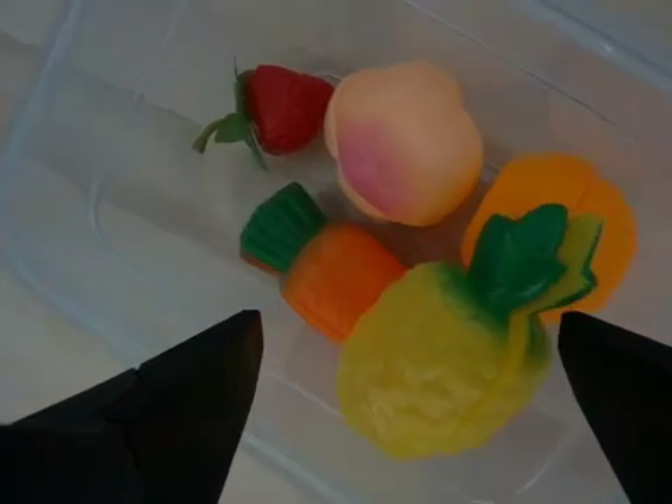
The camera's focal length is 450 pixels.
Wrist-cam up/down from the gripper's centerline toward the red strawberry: Up
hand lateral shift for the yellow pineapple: Right: 0.4 cm
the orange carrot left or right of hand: Left
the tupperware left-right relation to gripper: Left
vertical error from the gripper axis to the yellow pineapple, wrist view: Down: 0.7 cm
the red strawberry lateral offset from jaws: Left: 3.9 cm
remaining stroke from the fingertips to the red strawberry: 6.6 cm
